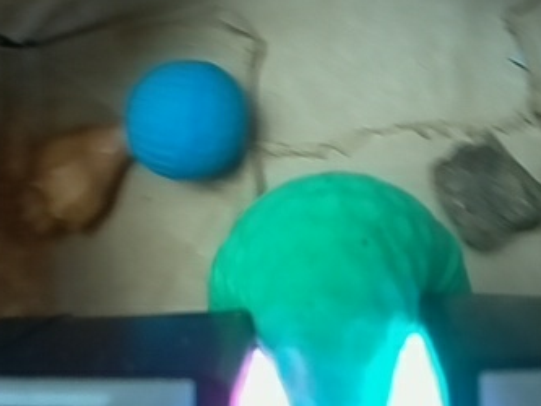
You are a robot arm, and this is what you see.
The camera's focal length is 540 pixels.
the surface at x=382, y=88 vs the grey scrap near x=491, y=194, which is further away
The surface at x=382, y=88

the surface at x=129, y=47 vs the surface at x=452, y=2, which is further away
The surface at x=129, y=47

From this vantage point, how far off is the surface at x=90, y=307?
8.7 inches

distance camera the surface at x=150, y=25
8.3 inches

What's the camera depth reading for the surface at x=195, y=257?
8.2 inches

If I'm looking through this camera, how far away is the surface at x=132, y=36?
8.3 inches

